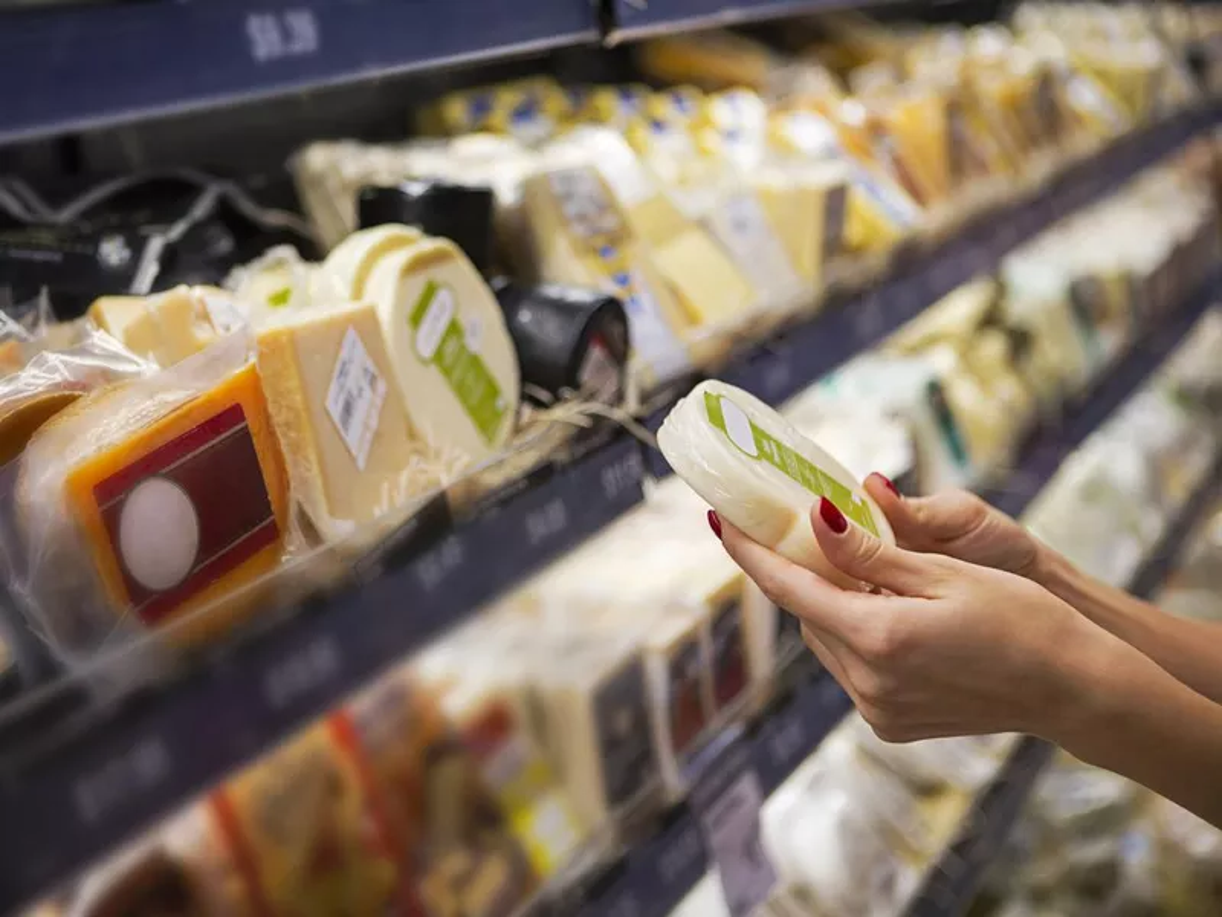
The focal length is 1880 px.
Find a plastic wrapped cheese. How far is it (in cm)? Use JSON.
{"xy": [762, 473], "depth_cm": 81.9}
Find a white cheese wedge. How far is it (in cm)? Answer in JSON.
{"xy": [338, 414], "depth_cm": 82.1}
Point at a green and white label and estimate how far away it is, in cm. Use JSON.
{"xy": [784, 459], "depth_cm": 85.7}
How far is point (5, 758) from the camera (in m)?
0.642
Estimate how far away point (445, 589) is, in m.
0.815
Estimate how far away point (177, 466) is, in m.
0.719
